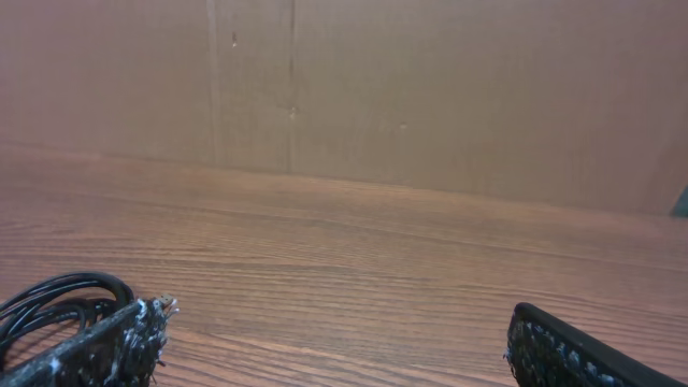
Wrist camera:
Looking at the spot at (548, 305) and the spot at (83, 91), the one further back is the spot at (83, 91).
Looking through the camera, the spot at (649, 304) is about 381mm away.
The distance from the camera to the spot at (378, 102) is 579mm.
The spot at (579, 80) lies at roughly 522mm from the camera.
